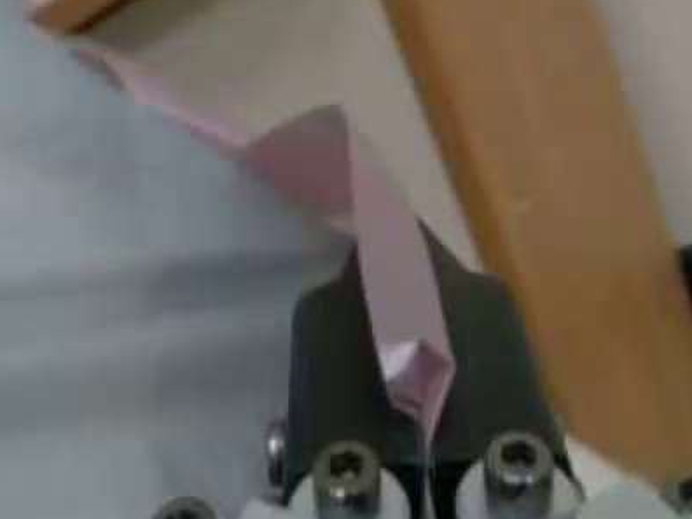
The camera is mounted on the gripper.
Seen from the camera, of the point at column 654, row 278 and the point at column 449, row 63 the further one is the point at column 654, row 278.
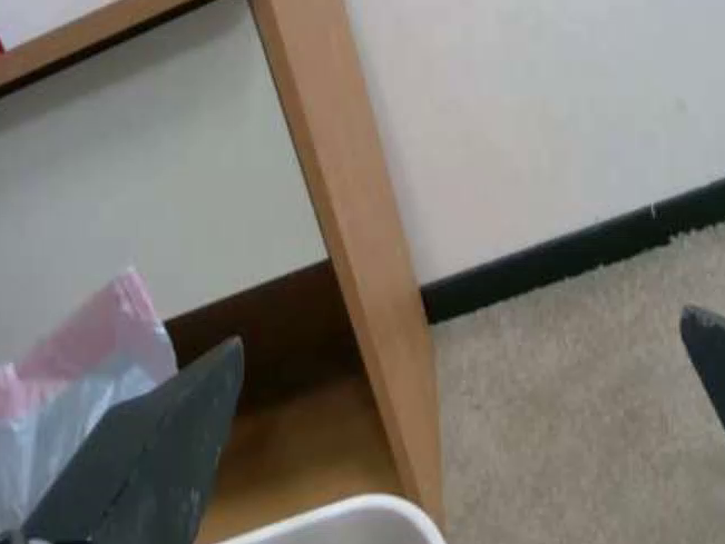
Seen from the camera, of the point at column 571, row 277 and the point at column 547, row 466 the further one is the point at column 571, row 277.
